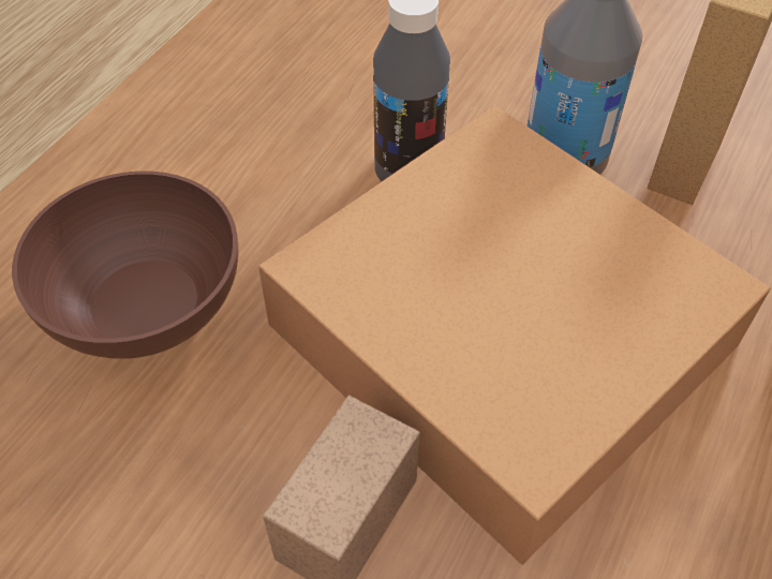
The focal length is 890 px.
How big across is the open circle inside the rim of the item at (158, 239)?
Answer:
12.7 centimetres.
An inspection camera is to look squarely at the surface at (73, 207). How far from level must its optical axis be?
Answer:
10°.
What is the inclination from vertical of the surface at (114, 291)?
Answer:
90°.
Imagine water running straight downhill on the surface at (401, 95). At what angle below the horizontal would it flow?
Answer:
90°.
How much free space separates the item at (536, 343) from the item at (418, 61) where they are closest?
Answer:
1.5 centimetres.
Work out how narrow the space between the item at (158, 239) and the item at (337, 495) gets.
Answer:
10.3 centimetres.
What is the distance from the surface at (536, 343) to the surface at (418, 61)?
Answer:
19.3 centimetres.
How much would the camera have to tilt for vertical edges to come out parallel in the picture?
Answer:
53°.
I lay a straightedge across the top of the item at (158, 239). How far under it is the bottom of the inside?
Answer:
5.1 centimetres.
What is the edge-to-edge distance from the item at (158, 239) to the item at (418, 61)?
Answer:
12.1 centimetres.
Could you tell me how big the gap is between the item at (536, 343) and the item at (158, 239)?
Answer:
1.6 centimetres.
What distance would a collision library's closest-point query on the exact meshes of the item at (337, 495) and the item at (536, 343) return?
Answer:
0.7 centimetres.
